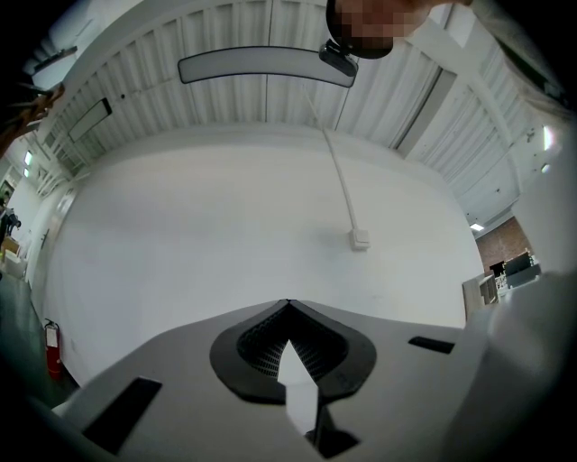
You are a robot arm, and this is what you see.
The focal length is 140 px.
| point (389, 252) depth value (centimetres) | 59.8 |
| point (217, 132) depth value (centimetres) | 97.0 |
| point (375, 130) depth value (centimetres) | 110.5 |
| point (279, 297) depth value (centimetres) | 46.6 |
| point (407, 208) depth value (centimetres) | 76.8 |
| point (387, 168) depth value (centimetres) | 96.9 |
